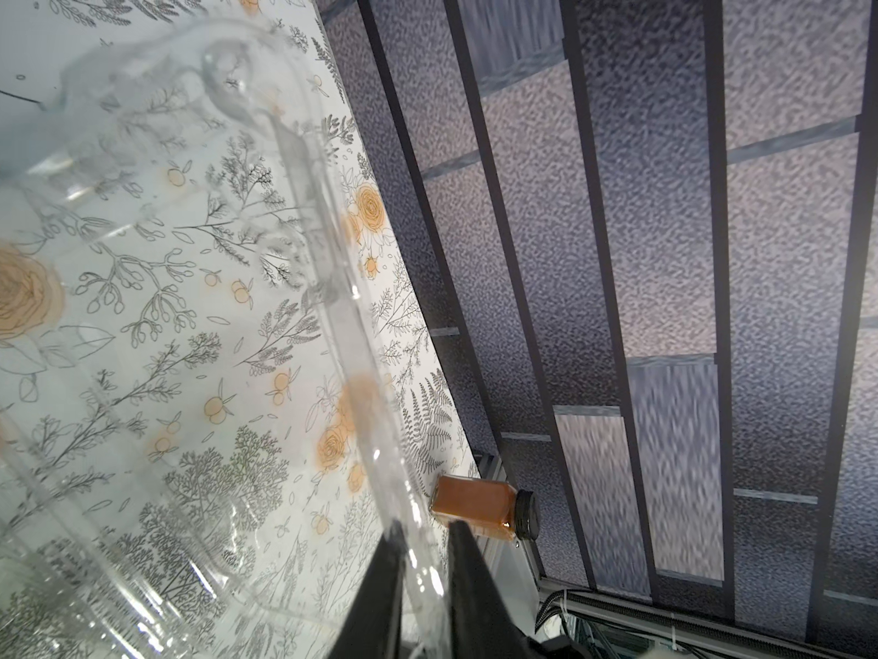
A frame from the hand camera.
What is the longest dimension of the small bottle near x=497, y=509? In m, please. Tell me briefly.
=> 0.11 m or so.
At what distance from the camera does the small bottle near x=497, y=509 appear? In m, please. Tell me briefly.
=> I'd estimate 0.36 m.
